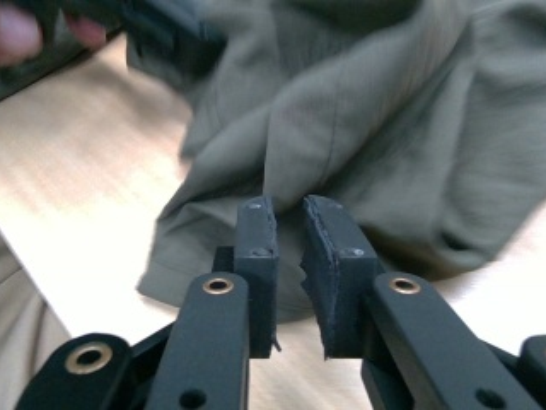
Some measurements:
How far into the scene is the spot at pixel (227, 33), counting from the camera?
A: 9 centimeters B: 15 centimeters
B: 15 centimeters
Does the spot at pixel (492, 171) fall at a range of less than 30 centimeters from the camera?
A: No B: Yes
B: Yes
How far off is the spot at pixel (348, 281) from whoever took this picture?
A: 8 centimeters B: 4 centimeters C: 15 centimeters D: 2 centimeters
A: 8 centimeters
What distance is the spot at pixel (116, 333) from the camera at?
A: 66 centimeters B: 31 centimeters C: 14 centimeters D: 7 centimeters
C: 14 centimeters
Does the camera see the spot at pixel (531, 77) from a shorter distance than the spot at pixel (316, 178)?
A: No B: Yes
A: No
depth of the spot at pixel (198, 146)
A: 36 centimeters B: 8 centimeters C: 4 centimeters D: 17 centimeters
D: 17 centimeters
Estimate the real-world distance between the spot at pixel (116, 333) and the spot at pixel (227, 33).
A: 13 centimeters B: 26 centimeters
A: 13 centimeters
